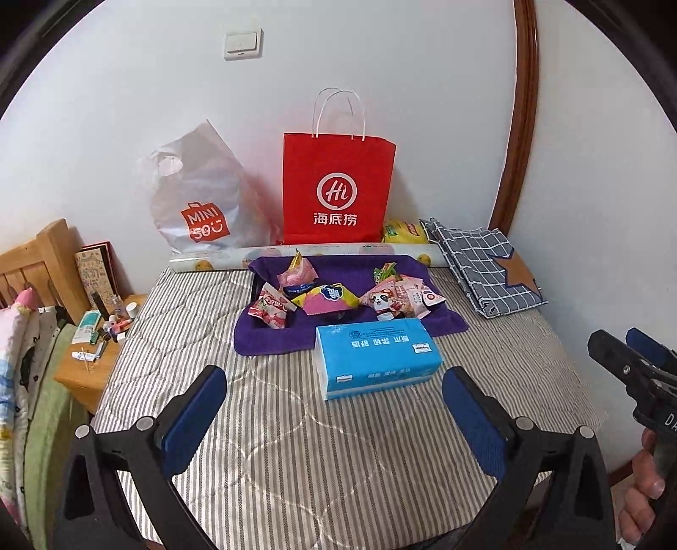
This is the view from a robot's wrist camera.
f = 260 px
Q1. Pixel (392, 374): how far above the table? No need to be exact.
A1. 2 inches.

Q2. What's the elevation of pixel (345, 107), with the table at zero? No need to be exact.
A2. 14 inches.

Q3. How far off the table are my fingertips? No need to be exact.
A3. 8 inches.

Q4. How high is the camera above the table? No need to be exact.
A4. 12 inches.

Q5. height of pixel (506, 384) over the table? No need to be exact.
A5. 0 inches.

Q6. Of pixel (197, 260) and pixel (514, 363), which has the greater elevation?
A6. Pixel (197, 260).

